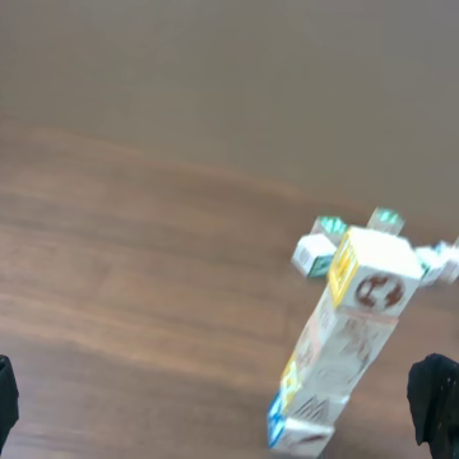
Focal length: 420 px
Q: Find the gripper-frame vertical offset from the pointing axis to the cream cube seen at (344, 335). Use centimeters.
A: down by 6.6
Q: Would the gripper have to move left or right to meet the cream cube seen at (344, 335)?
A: right
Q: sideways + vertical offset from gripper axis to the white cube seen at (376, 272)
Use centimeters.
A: right by 7.1; down by 2.7
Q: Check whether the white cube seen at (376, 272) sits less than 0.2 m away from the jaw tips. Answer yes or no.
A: yes
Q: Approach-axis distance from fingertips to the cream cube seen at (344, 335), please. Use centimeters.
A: 9.2
